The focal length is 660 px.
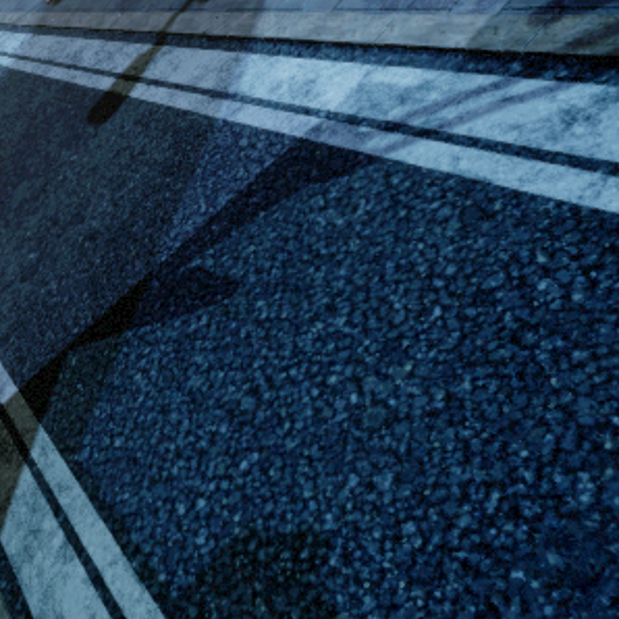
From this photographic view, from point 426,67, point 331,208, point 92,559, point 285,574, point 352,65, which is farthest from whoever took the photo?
point 352,65

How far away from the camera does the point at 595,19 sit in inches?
160

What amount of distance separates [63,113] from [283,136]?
418 centimetres

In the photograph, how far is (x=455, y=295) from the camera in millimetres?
3416

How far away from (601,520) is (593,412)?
443 millimetres

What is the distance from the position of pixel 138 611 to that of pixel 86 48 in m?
7.87

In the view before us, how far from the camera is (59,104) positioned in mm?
8310

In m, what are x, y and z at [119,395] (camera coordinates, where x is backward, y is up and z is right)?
(-4.31, -0.59, -1.29)

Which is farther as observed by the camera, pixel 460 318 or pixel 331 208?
pixel 331 208

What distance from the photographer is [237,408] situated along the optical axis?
3692 mm

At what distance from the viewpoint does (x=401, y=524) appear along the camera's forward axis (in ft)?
9.19

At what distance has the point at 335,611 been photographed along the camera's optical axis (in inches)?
106

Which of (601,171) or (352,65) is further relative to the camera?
(352,65)

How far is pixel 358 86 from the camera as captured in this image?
497cm

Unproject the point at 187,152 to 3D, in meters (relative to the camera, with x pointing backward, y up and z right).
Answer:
(-5.77, 1.29, -1.05)

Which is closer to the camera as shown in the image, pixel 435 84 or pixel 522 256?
pixel 522 256

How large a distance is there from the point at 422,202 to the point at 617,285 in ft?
4.02

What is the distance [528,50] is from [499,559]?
9.63 ft

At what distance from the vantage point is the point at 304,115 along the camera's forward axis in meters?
5.12

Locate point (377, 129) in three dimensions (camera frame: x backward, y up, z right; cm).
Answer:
(-455, 110, 39)

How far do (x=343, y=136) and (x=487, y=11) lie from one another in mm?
1111

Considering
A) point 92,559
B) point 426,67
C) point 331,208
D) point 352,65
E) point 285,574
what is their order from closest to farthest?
point 285,574 < point 92,559 < point 331,208 < point 426,67 < point 352,65

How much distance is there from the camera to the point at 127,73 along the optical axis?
759 centimetres
